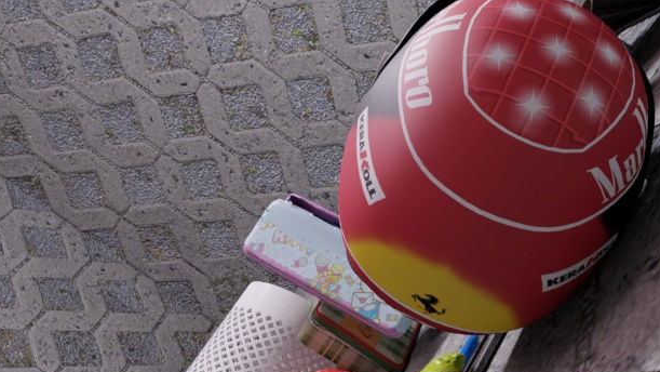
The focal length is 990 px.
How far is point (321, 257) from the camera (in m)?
0.994
